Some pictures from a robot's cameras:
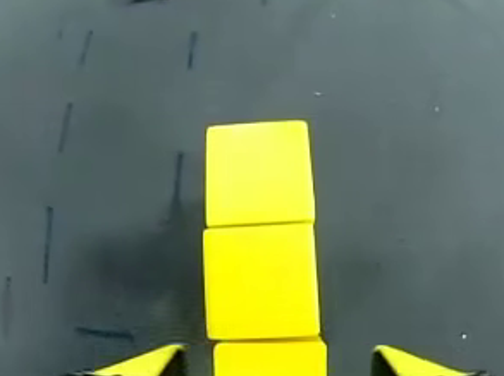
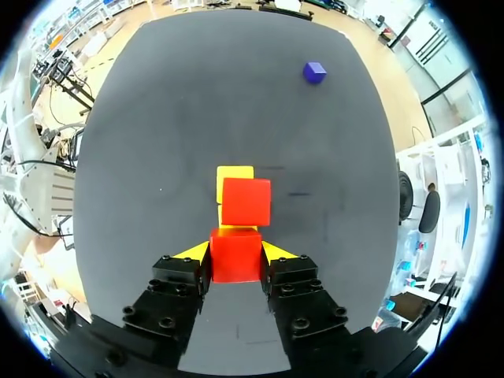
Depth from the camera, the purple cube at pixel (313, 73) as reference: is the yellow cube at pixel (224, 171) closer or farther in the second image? closer
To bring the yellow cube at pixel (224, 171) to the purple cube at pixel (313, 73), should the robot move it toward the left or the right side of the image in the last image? right
